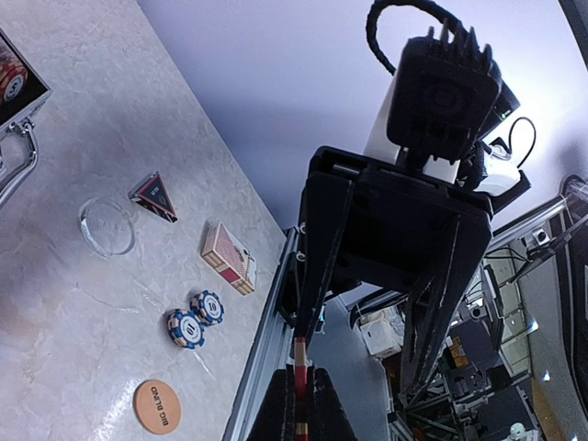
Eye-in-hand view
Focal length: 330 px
Prompt: Work out whether pixel column 320, row 127 or pixel column 241, row 400 is the more distant one.
Response: Pixel column 320, row 127.

Prompt: Need the farther of pixel column 448, row 135 and pixel column 449, row 345 from the camera.
Response: Pixel column 449, row 345.

Prompt: How far is it from pixel column 449, row 345 over to pixel column 448, row 135, in inches?
Response: 161.4 inches.

